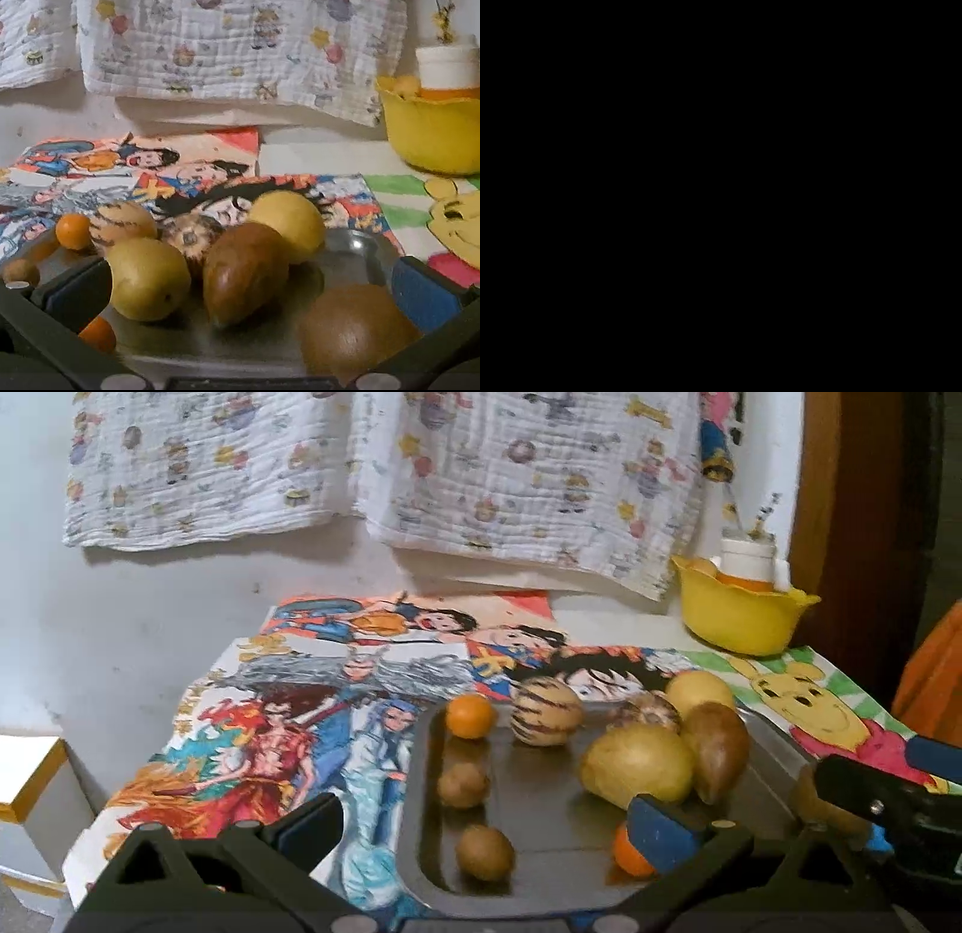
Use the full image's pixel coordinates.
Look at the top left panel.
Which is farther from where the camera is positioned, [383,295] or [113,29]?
[113,29]

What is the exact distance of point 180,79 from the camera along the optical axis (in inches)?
23.85

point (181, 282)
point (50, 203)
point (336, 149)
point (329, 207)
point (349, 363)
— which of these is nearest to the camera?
point (349, 363)

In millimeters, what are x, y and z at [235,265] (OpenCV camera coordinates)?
(-3, 42, 260)

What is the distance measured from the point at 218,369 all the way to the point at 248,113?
0.457 meters

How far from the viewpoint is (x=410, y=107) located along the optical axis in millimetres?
453

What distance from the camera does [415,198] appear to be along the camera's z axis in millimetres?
439

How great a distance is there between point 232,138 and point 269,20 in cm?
18.3

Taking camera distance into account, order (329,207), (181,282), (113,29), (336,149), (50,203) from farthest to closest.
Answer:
(336,149) → (113,29) → (50,203) → (329,207) → (181,282)

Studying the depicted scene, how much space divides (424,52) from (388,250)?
280 mm

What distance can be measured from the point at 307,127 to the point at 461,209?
0.292 m

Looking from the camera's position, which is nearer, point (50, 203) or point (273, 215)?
point (273, 215)

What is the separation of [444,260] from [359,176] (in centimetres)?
20.0

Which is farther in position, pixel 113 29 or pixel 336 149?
pixel 336 149

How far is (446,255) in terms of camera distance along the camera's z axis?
0.326 m

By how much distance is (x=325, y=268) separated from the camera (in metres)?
0.324

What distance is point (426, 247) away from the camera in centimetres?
33.9

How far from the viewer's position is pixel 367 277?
12.04 inches

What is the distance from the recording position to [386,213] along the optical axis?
408 millimetres

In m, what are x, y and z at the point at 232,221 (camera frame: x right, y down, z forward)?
(-0.007, 0.025, 0.417)

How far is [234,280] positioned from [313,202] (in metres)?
0.218

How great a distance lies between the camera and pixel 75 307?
101mm

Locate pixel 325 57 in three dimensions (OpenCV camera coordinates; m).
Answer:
(0.119, -0.189, 0.574)
